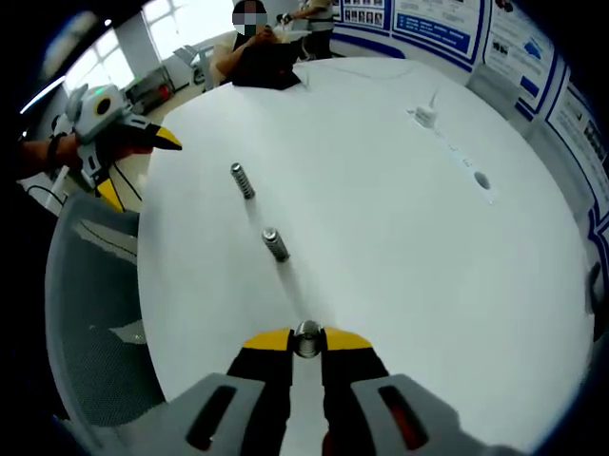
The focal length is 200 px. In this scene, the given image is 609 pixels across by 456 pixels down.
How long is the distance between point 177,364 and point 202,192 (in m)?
0.250

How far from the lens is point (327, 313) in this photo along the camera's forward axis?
7.52 inches

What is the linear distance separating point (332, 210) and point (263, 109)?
30.4 centimetres

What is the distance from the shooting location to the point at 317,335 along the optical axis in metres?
0.109

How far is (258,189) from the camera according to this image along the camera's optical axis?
26.6 cm

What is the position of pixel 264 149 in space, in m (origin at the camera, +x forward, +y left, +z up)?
(0.303, 0.072, 0.142)

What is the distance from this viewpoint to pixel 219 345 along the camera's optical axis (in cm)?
18.1

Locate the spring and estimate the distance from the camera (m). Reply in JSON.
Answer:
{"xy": [306, 339], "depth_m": 0.105}

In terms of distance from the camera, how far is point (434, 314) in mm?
177

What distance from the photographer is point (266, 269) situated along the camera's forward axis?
8.51 inches

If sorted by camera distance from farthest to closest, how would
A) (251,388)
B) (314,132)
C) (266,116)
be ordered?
(266,116) → (314,132) → (251,388)

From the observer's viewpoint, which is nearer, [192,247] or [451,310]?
[451,310]

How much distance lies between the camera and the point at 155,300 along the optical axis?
0.204 metres

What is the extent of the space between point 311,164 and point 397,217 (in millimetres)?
141

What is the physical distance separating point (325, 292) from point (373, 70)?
0.694m

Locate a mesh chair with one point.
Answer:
(90, 323)

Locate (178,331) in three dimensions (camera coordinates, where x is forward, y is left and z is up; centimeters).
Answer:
(18.7, 15.9, -11.8)

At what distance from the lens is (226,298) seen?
204mm

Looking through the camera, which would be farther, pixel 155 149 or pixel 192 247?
pixel 155 149
